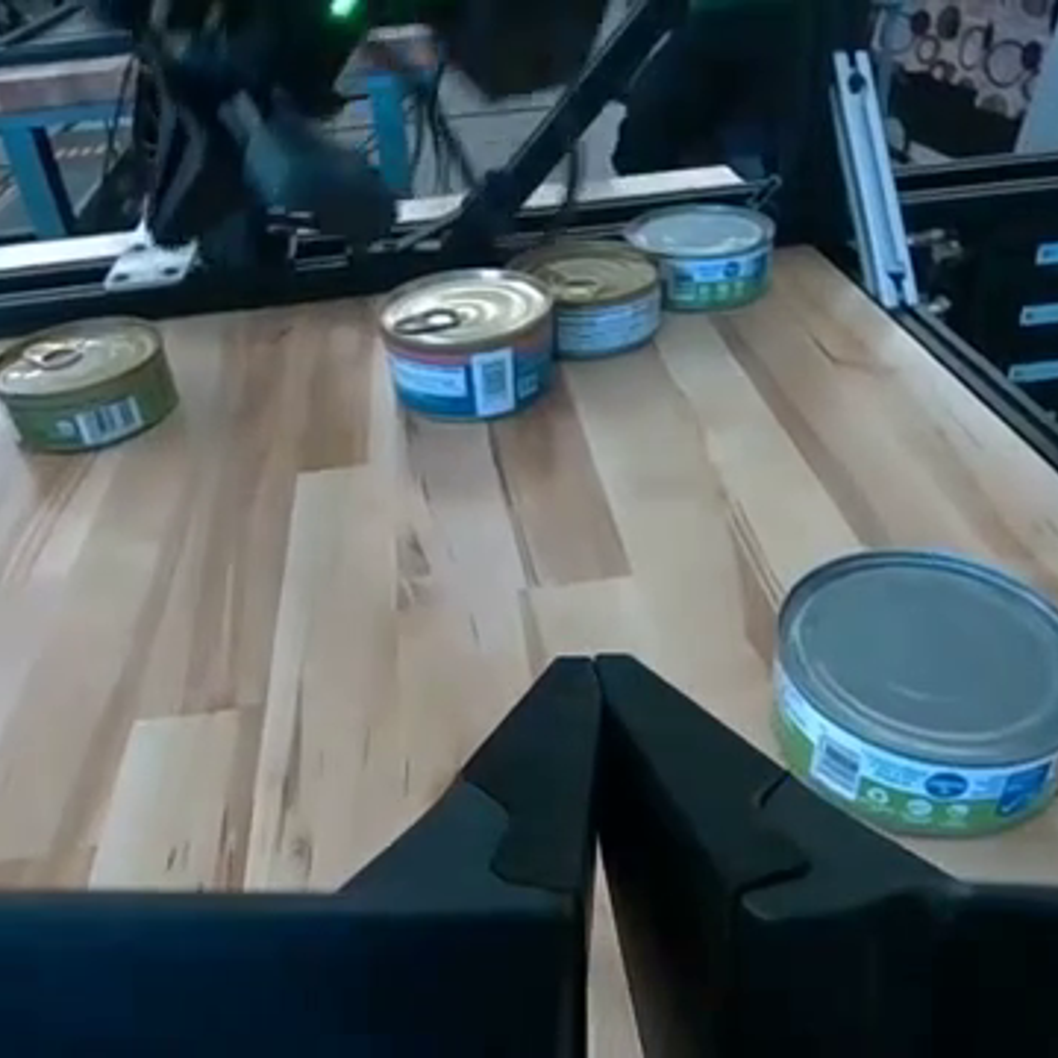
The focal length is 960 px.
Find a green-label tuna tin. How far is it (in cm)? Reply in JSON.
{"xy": [936, 665], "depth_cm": 25.9}
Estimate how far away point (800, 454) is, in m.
0.406
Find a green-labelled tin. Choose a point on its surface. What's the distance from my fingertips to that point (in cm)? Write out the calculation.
Where the fingertips would meet: pixel (603, 703), depth ≈ 11.0 cm
Green-labelled tin: pixel (80, 380), depth ≈ 45.1 cm
Ahead = object depth - fingertip depth = 45.1 - 11.0 = 34.1 cm
Right of the fingertips ≈ -21.7 cm
Down from the fingertips ≈ -9.4 cm
Total distance = √(ahead² + right² + down²) = √(34.1² + (-21.7)² + (-9.4)²) = 41.5 cm
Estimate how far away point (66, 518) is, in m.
0.412
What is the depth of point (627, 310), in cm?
48.7
